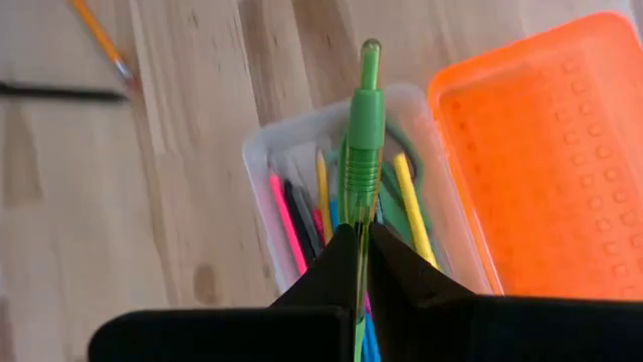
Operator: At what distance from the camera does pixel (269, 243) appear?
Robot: 25.2 centimetres
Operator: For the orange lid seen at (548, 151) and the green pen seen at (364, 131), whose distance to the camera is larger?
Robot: The orange lid
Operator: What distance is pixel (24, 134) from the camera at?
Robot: 26.0 centimetres
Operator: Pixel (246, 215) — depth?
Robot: 25.3 centimetres
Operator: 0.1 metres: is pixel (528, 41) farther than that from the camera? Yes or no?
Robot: Yes
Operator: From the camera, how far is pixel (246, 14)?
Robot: 26.3 centimetres
